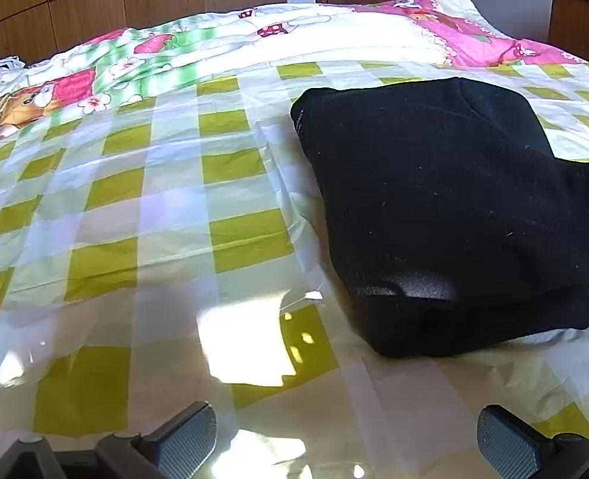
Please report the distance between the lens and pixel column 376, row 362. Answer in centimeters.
21.1 centimeters
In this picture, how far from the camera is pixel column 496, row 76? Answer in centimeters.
58.0 centimeters
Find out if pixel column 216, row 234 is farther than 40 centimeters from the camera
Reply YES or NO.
NO
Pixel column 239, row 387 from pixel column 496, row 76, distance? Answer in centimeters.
59.1 centimeters
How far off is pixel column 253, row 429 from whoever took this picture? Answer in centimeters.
18.7 centimeters
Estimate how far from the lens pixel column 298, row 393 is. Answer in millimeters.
202 millimeters
